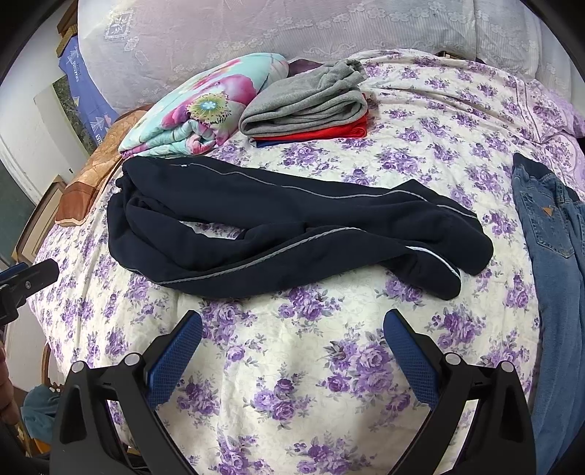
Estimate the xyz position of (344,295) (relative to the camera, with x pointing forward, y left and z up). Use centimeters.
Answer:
(21.6, -5.0, -4.5)

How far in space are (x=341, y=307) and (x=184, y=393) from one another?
190 millimetres

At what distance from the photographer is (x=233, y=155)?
1.266 ft

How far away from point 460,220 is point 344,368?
0.188 metres

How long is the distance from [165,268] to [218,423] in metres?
0.183

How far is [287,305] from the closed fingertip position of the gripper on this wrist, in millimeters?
97

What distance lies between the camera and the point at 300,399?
0.549ft

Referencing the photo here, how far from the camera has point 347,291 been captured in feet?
0.713

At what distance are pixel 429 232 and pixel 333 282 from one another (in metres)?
0.111

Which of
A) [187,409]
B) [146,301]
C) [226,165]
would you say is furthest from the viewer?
[226,165]

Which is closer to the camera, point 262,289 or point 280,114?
point 262,289

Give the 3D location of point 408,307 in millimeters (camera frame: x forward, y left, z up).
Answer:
(192, -110, -56)

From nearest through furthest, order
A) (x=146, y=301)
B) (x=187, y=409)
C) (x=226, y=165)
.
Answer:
1. (x=187, y=409)
2. (x=146, y=301)
3. (x=226, y=165)

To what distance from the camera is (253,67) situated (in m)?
0.443

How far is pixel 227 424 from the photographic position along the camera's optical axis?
15.9 cm

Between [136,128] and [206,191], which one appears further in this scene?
[136,128]

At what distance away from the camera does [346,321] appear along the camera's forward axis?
0.656 ft

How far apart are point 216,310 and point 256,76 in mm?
539

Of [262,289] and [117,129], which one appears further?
[117,129]

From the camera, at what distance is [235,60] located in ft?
1.622

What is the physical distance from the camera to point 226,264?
218 millimetres

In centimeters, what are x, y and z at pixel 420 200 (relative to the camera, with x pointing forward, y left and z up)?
(20.8, -13.4, 5.1)

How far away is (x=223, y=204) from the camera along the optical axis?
0.909ft

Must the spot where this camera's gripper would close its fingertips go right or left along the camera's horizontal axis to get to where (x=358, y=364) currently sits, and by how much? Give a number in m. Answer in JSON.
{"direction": "right", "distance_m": 0.055}

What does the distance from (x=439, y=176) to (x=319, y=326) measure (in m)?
0.268

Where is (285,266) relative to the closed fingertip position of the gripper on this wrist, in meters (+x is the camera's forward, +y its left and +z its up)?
(0.077, 0.009, 0.020)

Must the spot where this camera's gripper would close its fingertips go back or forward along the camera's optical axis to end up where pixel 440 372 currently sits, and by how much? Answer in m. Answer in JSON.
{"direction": "back", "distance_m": 0.066}
